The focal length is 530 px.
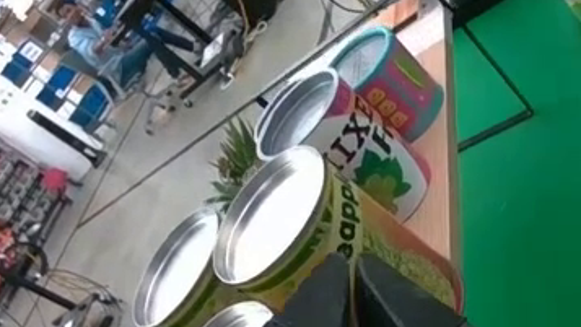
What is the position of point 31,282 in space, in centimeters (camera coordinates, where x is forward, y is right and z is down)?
(325.2, -159.7, 73.6)

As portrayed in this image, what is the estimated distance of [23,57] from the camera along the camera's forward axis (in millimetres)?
4791

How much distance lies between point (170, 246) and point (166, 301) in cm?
4.9

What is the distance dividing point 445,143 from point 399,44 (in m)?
0.071

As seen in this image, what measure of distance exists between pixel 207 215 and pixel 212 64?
14.059ft

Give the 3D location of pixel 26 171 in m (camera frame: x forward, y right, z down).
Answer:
(4.916, -2.436, 0.079)

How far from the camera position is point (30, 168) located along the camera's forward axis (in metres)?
4.946

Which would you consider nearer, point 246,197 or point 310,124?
point 246,197

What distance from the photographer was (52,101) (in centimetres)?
494.5

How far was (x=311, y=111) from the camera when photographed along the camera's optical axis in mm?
297

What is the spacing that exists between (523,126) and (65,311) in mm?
3564

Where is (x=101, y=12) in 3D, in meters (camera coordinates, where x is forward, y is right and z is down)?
(4.328, -1.521, -1.218)

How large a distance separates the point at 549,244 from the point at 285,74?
309.2 cm

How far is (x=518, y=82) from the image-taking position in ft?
1.731

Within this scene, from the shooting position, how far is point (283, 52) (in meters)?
3.695

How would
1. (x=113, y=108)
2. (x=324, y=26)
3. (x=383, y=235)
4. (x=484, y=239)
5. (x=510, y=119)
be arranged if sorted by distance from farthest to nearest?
(x=113, y=108) → (x=324, y=26) → (x=510, y=119) → (x=484, y=239) → (x=383, y=235)

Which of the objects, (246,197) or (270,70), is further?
(270,70)

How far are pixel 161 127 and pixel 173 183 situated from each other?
1.208 m

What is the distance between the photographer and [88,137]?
5099 millimetres

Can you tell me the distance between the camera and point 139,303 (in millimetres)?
279

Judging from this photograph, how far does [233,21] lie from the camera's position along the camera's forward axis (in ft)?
14.962

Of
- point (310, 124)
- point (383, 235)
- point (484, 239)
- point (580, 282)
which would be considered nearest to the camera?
point (383, 235)

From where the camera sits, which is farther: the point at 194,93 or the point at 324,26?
the point at 194,93
